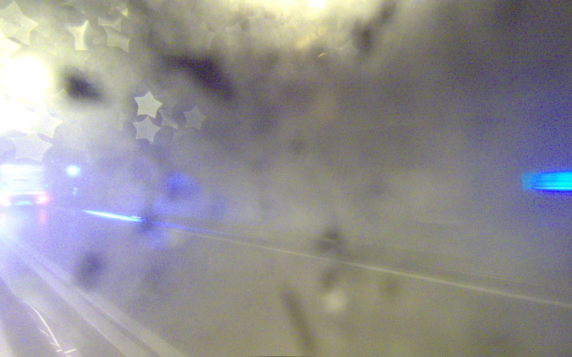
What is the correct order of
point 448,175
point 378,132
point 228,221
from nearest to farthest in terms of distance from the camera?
1. point 448,175
2. point 378,132
3. point 228,221

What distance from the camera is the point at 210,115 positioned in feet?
34.5

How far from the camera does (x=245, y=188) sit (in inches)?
381

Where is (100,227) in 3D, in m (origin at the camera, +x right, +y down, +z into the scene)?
(-6.16, 1.66, 10.12)

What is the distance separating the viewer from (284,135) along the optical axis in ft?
27.9

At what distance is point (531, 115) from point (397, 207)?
8.93 feet

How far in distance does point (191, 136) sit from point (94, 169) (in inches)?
805

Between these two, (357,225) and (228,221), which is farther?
(228,221)

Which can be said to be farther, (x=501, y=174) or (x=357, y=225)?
(x=357, y=225)

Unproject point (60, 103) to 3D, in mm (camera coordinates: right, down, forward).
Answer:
(-9572, -3111, 12880)

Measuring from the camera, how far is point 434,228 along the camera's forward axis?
584 centimetres

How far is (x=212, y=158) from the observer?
35.5 feet

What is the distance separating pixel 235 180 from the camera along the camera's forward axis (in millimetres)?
10013

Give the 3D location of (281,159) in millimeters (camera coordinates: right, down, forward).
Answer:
(4, -505, 8647)

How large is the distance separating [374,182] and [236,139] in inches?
196

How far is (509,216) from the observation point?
16.7ft

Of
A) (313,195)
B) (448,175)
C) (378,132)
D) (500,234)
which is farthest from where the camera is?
(313,195)

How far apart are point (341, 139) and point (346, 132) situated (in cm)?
21

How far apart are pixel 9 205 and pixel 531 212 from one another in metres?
22.4

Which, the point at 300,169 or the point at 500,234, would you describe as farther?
the point at 300,169

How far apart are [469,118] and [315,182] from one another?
12.0ft

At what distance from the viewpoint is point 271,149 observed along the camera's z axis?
349 inches

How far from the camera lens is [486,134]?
5.35 meters
